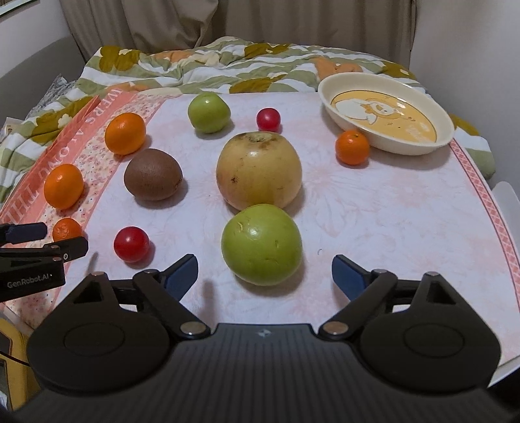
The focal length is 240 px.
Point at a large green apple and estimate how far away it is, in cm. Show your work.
Location: (260, 246)
Edges: (239, 212), (285, 278)
Size in the image = sqrt((285 - 239)^2 + (278 - 212)^2) = 80 px
Physical size: about 5.2 cm
Distance from the camera = focal length * physical size / size in the image = 240 * 5.2 / 80 = 15.6 cm
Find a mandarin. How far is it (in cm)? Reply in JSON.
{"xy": [125, 134], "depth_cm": 25.9}
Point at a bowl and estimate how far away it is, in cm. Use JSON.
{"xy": [376, 103], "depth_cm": 32.6}
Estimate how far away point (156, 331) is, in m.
0.052
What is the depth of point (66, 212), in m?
0.228
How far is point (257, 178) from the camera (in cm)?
17.7
